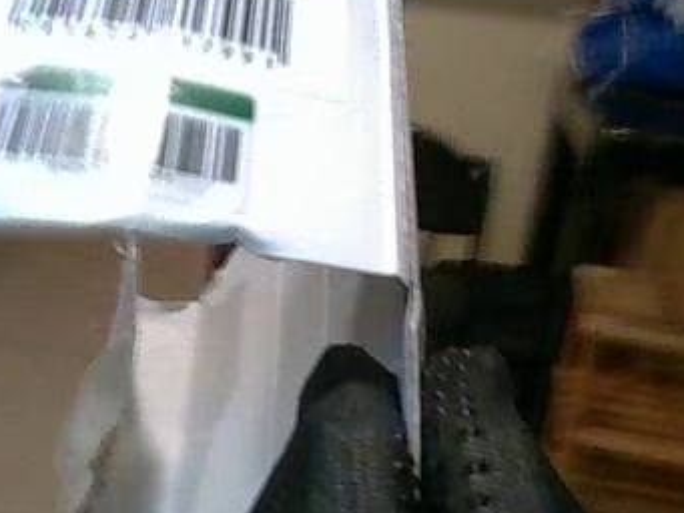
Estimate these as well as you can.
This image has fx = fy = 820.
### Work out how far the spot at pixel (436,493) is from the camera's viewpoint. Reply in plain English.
Looks like 2.7 inches.

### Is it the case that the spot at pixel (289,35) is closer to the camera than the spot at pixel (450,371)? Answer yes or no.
No

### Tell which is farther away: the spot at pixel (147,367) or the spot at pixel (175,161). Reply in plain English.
The spot at pixel (147,367), it's more distant.

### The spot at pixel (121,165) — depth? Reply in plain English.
It's about 3.5 inches away.

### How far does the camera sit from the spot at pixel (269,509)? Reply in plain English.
Roughly 2.6 inches.

